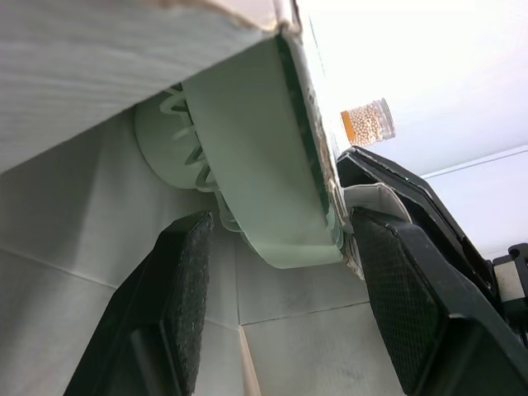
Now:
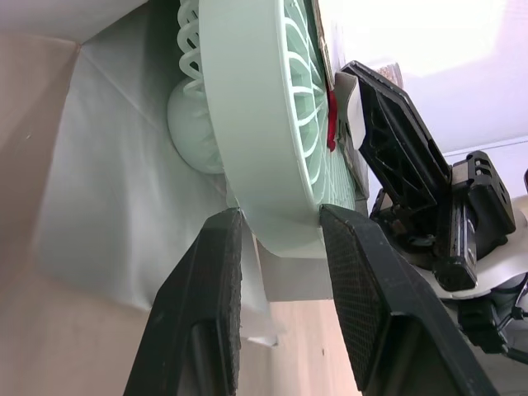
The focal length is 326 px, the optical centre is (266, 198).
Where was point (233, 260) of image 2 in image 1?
on the gripper
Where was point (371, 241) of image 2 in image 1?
on the gripper
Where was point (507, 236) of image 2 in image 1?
out of view
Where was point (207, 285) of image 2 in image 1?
on the gripper
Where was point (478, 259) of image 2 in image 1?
out of view
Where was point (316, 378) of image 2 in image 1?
out of view
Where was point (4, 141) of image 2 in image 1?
out of view
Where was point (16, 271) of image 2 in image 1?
out of view
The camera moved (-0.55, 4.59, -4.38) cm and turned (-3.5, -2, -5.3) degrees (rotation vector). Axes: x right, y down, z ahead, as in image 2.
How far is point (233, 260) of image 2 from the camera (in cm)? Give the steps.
Match in image 1: it moves with the camera, so can't triangulate
Depth by eye ≈ 7.1 cm
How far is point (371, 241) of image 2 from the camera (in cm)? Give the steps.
Match in image 1: it moves with the camera, so can't triangulate
Depth by eye ≈ 7.0 cm
